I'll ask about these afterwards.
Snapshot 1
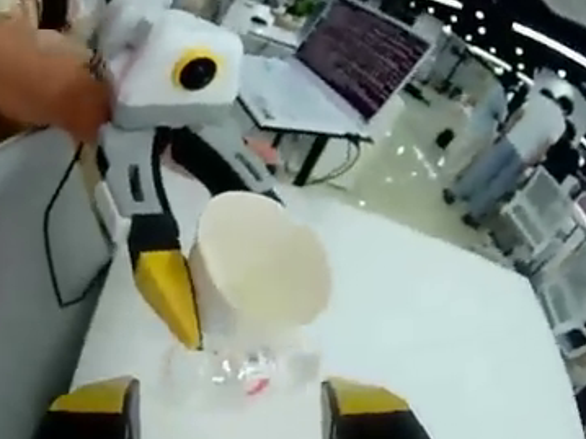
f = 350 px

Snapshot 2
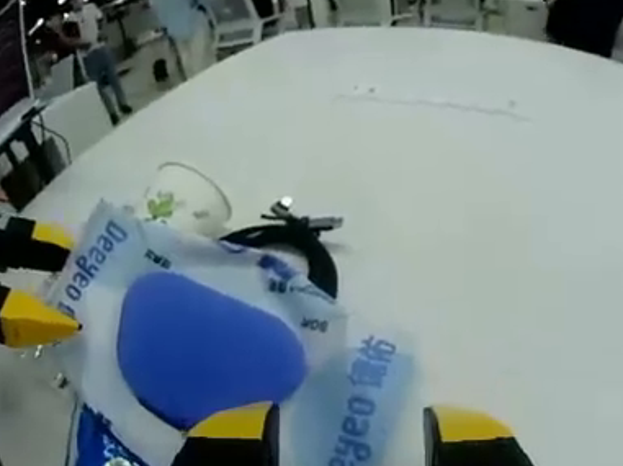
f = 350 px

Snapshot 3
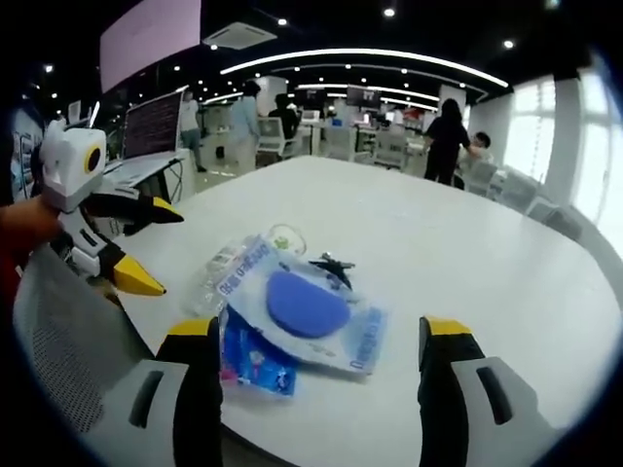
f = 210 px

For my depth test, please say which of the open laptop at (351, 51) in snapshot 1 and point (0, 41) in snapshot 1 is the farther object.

The open laptop at (351, 51) in snapshot 1

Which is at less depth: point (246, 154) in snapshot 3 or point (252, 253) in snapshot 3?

Point (252, 253) in snapshot 3

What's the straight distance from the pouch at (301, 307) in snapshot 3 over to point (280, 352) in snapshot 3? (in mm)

Approximately 62 mm

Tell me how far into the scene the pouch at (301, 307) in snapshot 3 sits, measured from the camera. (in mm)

Approximately 237 mm

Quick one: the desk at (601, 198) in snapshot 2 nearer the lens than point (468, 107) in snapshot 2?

Yes

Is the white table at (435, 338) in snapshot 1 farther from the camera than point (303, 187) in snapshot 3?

No

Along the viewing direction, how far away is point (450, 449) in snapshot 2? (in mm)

Approximately 74 mm

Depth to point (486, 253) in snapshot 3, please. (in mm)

Approximately 403 mm

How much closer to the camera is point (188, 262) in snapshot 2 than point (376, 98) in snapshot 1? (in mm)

465 mm

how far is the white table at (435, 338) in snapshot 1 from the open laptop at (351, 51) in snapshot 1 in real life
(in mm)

Approximately 615 mm

